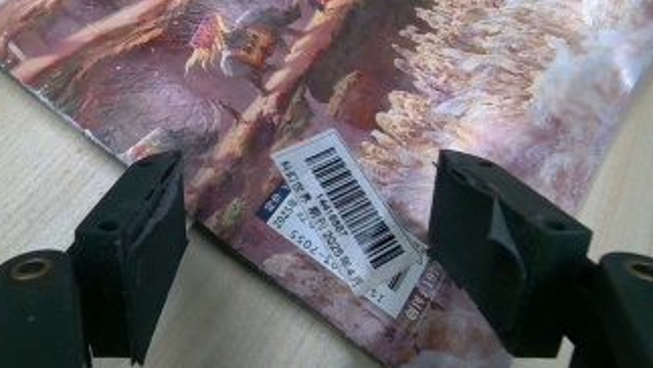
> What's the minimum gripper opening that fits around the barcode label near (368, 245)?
0.019 m.
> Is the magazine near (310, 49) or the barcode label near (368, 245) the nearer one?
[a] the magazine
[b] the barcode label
[b]
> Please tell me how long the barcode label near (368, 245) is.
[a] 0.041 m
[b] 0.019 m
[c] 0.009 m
[a]
